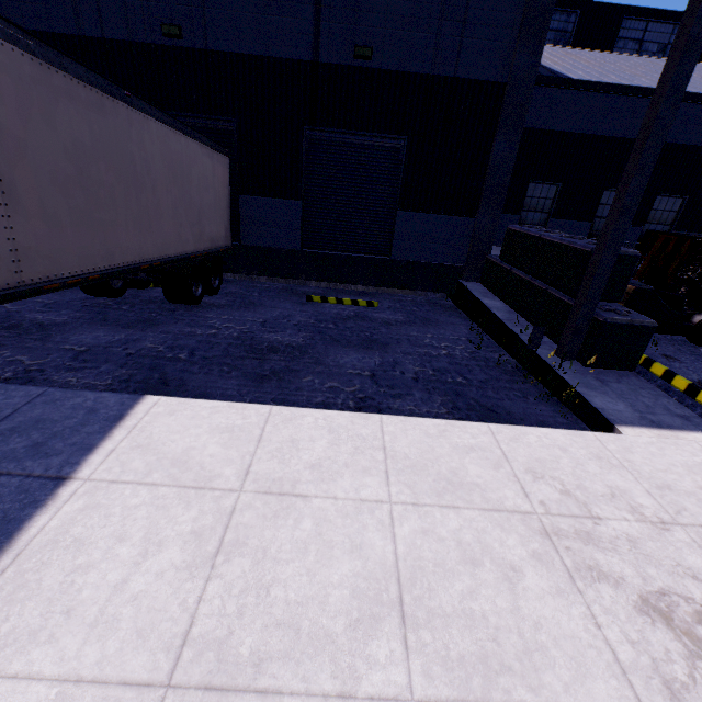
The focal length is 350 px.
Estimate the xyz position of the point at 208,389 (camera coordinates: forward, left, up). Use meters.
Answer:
(5.22, 2.11, -0.58)

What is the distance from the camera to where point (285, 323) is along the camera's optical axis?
27.9ft

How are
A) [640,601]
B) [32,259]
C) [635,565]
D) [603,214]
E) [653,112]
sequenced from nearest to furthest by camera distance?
[640,601] < [635,565] < [32,259] < [653,112] < [603,214]

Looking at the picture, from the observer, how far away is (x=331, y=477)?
313cm

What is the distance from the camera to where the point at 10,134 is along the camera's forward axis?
3816 mm

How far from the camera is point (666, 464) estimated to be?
147 inches

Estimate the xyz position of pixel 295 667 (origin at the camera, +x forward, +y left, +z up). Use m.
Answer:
(1.90, 0.30, -1.71)

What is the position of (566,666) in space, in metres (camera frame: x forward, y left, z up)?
(2.01, -1.24, -1.81)

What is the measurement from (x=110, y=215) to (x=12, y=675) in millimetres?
5685

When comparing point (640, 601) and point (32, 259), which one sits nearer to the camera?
point (640, 601)

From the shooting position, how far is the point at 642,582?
8.23 ft

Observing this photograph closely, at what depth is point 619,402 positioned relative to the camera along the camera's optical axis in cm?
534

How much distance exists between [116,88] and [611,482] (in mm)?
8416

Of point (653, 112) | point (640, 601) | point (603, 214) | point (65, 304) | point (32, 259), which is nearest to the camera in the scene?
point (640, 601)

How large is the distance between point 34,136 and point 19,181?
61 centimetres

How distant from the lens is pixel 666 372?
5977 millimetres

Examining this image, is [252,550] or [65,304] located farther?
[65,304]

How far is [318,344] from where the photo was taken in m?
7.35

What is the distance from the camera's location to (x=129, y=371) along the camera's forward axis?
553cm

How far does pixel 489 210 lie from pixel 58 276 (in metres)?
10.8

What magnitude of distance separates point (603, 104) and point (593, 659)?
781 inches

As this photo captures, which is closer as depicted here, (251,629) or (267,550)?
(251,629)

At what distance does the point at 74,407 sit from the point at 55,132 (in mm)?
3481
